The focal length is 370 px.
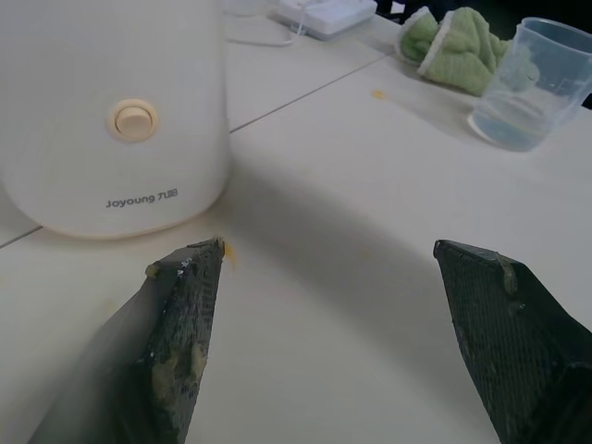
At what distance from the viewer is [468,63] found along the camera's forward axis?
0.435 meters

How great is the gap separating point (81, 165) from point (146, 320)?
0.462 feet

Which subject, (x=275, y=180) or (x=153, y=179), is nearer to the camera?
(x=153, y=179)

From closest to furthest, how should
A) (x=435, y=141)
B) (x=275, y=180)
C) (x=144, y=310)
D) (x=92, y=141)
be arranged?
(x=144, y=310)
(x=92, y=141)
(x=275, y=180)
(x=435, y=141)

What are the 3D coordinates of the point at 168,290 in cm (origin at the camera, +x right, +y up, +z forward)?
(-2.3, -1.2, 6.7)

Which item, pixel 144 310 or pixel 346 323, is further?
pixel 346 323

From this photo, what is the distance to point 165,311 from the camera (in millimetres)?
62

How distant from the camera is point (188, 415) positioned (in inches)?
2.82

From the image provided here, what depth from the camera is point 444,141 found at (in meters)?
0.378

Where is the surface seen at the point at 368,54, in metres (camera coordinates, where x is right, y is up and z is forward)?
(0.104, 0.236, 0.499)

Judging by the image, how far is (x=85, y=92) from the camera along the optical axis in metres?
0.151

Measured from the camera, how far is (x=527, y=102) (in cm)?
35.6

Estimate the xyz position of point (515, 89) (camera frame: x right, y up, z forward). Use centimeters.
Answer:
(22.1, 13.5, 35.7)

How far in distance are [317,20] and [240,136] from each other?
0.885 feet

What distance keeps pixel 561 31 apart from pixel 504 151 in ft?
0.402

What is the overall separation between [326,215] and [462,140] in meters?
0.219

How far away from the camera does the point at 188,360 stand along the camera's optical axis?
0.234 ft

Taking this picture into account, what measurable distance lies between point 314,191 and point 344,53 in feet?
0.969

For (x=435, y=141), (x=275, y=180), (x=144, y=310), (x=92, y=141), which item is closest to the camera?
(x=144, y=310)

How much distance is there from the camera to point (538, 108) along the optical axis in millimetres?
352

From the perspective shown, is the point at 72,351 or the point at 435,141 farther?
the point at 435,141

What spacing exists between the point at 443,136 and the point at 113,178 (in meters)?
0.331

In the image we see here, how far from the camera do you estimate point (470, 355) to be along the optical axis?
0.269ft
